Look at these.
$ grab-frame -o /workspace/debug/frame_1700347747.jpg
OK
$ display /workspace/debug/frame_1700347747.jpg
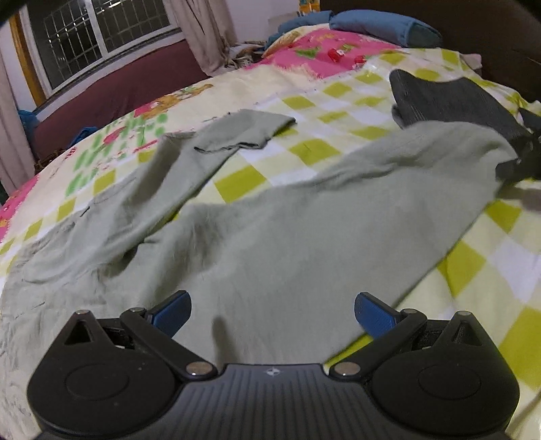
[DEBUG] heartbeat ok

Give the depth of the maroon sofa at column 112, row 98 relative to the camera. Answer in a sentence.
I'd say 146.1 cm.
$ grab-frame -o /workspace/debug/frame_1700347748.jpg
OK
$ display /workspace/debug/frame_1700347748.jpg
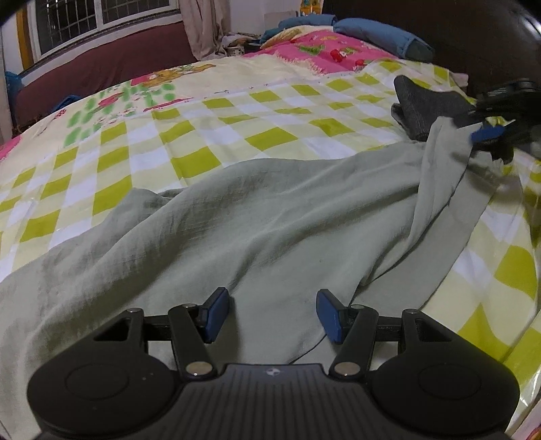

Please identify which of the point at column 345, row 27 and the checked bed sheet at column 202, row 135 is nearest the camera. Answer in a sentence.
It's the checked bed sheet at column 202, row 135.
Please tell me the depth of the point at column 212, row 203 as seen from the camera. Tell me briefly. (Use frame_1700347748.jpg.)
Estimated at 19.9 cm.
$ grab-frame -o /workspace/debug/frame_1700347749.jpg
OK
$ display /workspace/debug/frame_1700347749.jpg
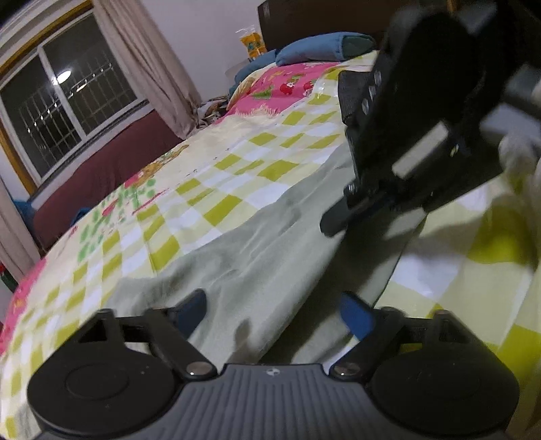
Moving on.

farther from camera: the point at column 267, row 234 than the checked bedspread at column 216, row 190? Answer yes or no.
No.
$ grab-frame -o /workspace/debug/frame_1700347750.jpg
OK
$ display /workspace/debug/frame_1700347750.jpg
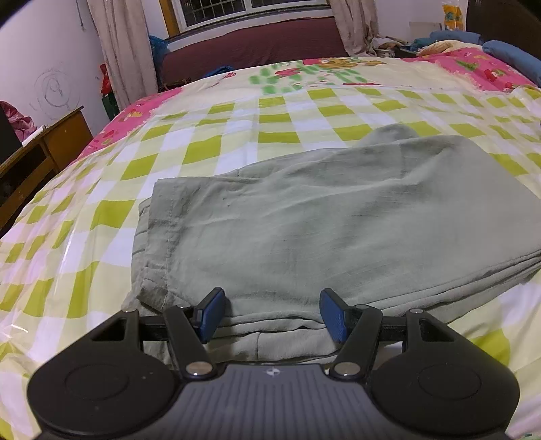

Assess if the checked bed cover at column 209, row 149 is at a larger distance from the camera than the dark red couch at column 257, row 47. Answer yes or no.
No.
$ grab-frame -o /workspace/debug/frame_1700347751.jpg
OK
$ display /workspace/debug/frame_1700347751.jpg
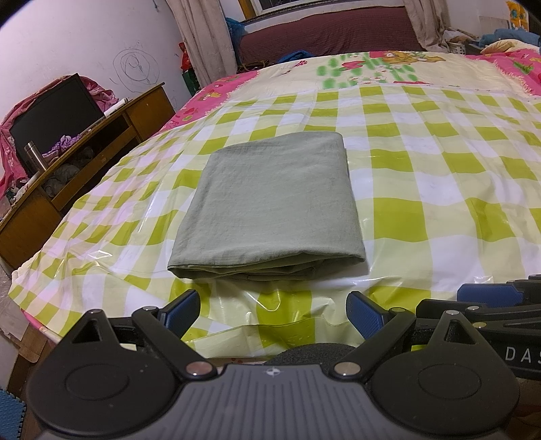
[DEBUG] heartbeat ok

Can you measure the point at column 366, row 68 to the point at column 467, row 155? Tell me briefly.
Somewhere around 59.9 cm.
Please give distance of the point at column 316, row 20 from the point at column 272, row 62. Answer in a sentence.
It's about 56.1 cm.
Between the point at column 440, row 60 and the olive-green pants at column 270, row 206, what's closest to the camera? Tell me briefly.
The olive-green pants at column 270, row 206.
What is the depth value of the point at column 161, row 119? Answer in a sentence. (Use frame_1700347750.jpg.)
The camera is 48.1 cm from the point at column 161, row 119.
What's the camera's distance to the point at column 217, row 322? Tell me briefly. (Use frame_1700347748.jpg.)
Close to 11.5 cm.
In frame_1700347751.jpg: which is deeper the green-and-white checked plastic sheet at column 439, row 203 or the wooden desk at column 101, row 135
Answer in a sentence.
My answer is the wooden desk.
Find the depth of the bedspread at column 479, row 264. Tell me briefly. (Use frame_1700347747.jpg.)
15.3 cm from the camera.
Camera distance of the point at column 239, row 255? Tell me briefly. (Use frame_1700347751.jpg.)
Roughly 21.5 cm from the viewpoint.
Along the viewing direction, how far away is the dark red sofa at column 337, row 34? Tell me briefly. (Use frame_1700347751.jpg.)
Close to 152.6 cm.
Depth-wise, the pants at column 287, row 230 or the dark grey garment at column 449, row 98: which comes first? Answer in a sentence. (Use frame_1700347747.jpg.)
It looks like the pants is nearer.
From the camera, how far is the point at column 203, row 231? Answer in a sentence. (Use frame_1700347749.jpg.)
Its depth is about 33.6 cm.
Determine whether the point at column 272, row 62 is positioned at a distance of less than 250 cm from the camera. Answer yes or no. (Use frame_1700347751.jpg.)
Yes.
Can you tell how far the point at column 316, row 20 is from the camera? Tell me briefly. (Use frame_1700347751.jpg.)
Roughly 152.7 cm.
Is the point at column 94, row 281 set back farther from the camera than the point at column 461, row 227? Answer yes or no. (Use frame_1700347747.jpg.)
Yes.
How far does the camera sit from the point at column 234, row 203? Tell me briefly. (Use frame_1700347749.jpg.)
Somewhere near 35.6 cm.
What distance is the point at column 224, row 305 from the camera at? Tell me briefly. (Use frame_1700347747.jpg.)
Close to 18.0 cm.
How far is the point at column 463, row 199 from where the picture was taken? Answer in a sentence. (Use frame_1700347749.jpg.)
It's 17.9 cm away.
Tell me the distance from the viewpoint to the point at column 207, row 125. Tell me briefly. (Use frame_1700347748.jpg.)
Close to 36.7 cm.
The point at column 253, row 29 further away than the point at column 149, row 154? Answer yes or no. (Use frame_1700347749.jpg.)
No.
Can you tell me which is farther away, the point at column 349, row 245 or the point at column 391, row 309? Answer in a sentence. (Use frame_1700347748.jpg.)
The point at column 349, row 245 is further away.
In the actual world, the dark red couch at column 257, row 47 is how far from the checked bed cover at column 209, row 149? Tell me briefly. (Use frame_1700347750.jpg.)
Straight line: 190.0 cm.
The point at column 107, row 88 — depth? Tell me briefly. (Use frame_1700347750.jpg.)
Around 164.1 cm.
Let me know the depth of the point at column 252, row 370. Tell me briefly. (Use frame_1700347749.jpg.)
About 6.0 cm.
